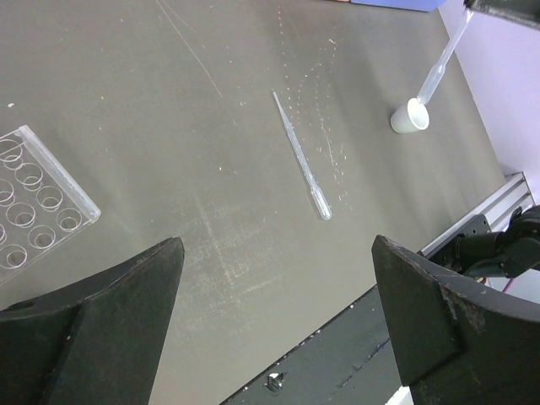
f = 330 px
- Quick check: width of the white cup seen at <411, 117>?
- about 5.2 centimetres
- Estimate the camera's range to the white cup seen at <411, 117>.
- about 44.5 centimetres
